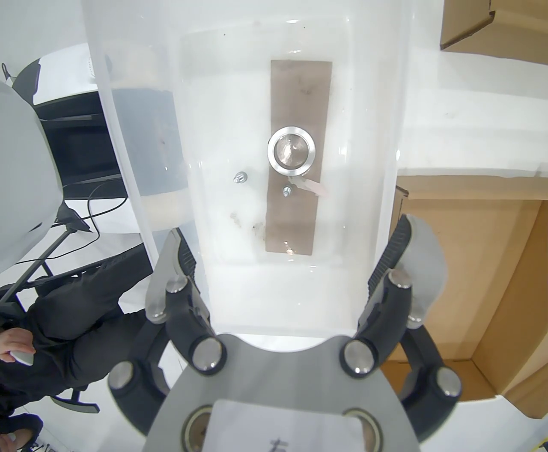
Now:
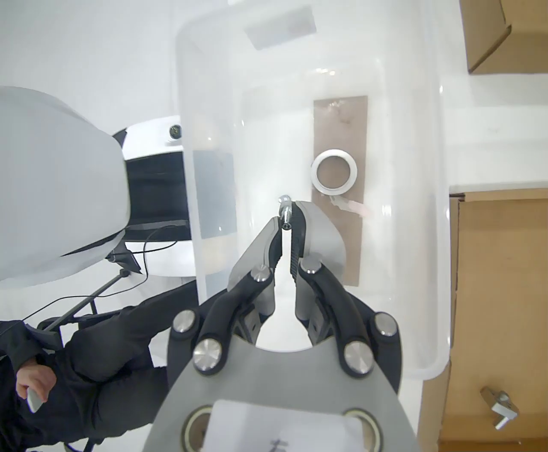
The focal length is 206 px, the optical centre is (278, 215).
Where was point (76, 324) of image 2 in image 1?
[33, 289]
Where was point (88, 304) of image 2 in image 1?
[40, 266]
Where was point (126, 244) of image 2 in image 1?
[67, 202]
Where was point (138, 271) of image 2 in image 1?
[88, 230]
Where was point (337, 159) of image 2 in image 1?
[296, 138]
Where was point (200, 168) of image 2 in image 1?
[136, 159]
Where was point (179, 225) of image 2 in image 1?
hidden
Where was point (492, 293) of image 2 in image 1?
hidden
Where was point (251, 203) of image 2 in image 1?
[204, 179]
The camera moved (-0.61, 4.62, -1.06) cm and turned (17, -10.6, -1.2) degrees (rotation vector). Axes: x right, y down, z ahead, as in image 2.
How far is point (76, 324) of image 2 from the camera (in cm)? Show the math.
Match in image 1: (33, 289)
Lens distortion: too large to triangulate
Depth by eye: about 79.8 cm
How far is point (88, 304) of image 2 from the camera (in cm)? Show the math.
Match in image 1: (40, 266)
Lens distortion: too large to triangulate
Depth by eye: about 91.9 cm
